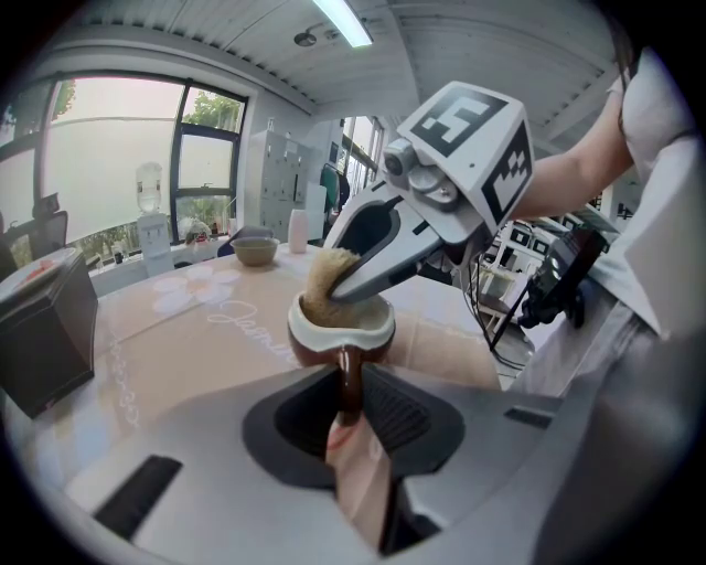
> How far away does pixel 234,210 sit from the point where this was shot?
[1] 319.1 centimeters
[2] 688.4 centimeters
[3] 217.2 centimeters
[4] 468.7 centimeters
3
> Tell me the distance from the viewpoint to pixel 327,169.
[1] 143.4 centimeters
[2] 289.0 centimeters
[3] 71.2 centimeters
2
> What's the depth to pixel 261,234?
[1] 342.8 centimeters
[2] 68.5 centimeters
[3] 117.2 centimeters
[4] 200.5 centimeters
2
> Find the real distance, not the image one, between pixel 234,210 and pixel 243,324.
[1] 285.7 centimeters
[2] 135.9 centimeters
1
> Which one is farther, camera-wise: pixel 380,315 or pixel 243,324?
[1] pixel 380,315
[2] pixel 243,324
2
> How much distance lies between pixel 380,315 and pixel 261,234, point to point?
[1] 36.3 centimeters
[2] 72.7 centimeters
2
